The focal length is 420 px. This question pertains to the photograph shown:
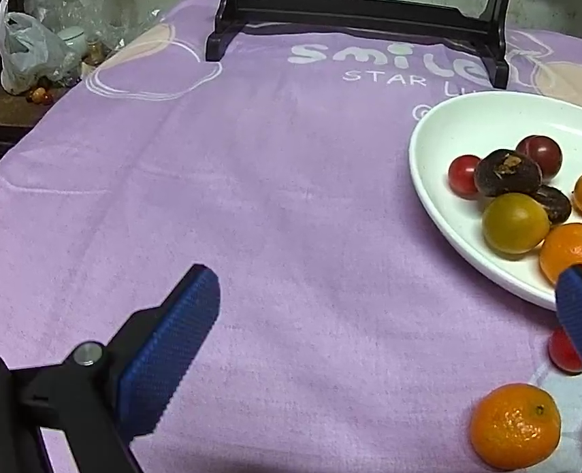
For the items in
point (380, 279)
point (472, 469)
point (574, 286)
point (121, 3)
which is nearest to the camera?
point (574, 286)

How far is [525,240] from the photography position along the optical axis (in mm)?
220

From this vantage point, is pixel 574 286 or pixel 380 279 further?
pixel 380 279

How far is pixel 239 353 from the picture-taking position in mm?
210

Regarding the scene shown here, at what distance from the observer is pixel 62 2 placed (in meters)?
1.088

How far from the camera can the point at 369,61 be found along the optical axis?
1.396 feet

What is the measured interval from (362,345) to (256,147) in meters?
0.180

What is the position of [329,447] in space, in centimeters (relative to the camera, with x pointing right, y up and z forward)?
(1.2, -9.8, 17.6)

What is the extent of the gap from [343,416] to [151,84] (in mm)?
348

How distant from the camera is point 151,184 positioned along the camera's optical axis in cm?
29.1

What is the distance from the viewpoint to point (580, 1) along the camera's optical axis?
2.685 feet

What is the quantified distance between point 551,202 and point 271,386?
0.676ft

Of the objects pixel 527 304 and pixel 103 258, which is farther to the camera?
pixel 103 258

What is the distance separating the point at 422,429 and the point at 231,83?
34.7 centimetres

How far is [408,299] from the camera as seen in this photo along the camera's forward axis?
231 mm

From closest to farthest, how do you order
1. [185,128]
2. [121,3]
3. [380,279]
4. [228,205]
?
[380,279], [228,205], [185,128], [121,3]

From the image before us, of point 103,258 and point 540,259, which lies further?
point 103,258

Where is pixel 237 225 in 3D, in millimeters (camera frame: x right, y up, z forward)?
(-34, 6, 269)

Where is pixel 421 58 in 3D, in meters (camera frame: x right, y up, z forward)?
(0.150, 0.207, 0.440)

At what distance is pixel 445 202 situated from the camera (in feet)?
0.890

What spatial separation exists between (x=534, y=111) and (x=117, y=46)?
1.174 metres

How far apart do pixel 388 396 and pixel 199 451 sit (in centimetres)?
9.4

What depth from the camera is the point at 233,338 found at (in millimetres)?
216
